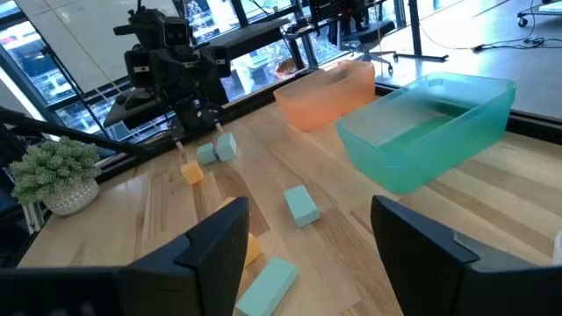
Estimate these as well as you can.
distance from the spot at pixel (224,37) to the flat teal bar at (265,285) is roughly 1187 millimeters
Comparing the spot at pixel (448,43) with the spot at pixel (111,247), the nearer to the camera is the spot at pixel (111,247).
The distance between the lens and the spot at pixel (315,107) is 525 millimeters.
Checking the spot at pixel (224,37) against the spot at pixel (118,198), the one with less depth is the spot at pixel (118,198).
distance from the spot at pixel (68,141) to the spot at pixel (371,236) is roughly 621 millimeters
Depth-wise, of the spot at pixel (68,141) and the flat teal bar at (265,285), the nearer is the flat teal bar at (265,285).
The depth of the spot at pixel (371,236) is 300 millimeters.
